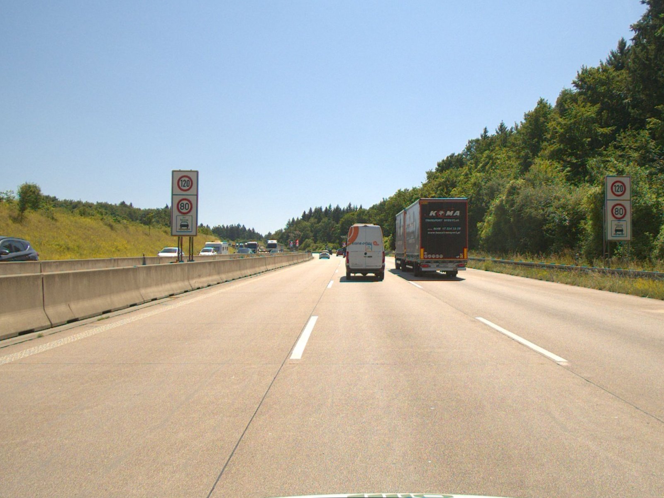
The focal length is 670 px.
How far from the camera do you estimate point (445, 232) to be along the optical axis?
1343 inches

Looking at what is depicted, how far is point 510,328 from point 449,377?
18.1ft

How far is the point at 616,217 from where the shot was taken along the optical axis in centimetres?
3038

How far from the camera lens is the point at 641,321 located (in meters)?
14.4

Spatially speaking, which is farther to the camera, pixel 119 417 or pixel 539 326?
pixel 539 326

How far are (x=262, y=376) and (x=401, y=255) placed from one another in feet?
127

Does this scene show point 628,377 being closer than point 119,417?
No

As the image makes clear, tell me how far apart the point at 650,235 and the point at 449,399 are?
27.5 metres

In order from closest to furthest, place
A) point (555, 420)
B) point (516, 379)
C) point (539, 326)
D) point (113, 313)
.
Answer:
point (555, 420), point (516, 379), point (539, 326), point (113, 313)

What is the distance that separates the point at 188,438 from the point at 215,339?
6.15 meters

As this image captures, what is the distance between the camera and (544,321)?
14.5 metres

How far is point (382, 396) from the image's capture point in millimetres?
7008

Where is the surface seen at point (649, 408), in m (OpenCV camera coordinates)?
(3.14, 1.51, 6.48)

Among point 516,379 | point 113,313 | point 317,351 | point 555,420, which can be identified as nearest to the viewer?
point 555,420

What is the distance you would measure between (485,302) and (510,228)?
3881 cm

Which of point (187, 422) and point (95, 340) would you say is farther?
point (95, 340)

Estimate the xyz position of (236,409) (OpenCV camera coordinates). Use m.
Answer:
(-0.93, 1.48, 6.56)

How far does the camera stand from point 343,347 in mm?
10566

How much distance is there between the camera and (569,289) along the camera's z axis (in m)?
25.3

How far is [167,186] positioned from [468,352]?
2390 centimetres

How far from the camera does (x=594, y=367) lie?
8.78m

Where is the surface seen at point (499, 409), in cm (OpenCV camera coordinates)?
(163, 148, 644)

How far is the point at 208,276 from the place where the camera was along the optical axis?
28.8m
